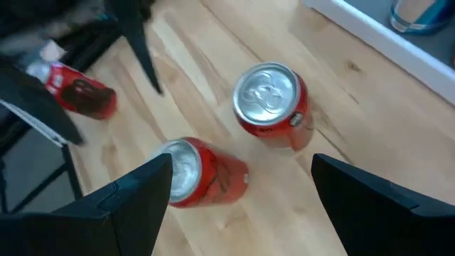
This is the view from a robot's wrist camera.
1. How far must the fingertips go to be at the red can at [272, 110]?
1) 0.083 m 2) 0.118 m 3) 0.058 m 4) 0.041 m
1
2. Along the approach axis only, how far from the fingertips to the blue-and-silver can at [419, 16]?
1) 0.132 m 2) 0.066 m
1
3. Figure out whether the blue-and-silver can at [419, 16] lies left or right of the hand.
1) left 2) right
2
